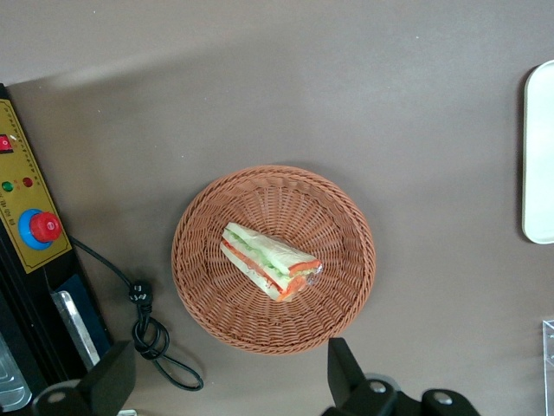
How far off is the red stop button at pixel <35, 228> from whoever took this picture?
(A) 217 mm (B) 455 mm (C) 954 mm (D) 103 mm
B
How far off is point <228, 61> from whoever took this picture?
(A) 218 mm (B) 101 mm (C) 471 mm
C
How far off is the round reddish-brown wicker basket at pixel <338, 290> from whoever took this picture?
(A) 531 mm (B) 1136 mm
A
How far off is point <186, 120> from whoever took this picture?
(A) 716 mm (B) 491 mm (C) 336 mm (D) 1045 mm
B
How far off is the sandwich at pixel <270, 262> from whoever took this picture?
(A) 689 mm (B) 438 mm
B
